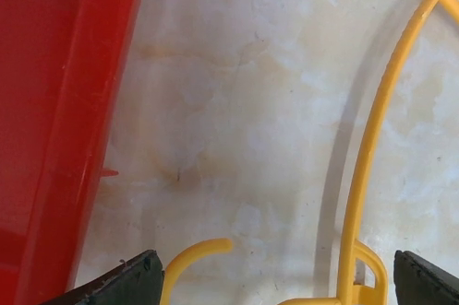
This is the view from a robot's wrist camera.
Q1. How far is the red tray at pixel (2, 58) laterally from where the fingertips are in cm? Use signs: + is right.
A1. -12.2

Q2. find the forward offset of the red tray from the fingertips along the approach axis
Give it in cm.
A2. 8.3

